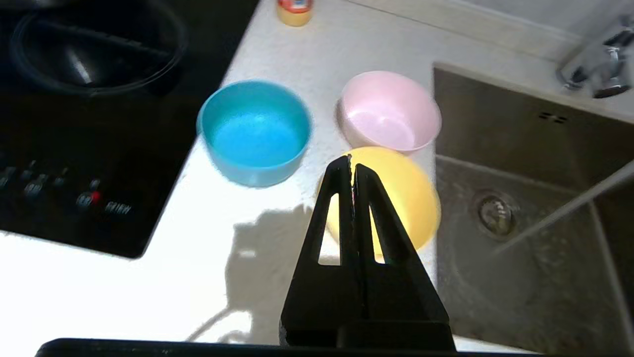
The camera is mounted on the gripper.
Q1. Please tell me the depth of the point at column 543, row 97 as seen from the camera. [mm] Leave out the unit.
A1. 538

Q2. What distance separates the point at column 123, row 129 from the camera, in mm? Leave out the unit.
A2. 335

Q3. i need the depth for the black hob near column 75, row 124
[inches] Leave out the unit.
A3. 12.9

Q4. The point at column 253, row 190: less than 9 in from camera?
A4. No.

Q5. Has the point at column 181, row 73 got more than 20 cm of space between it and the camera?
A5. Yes.

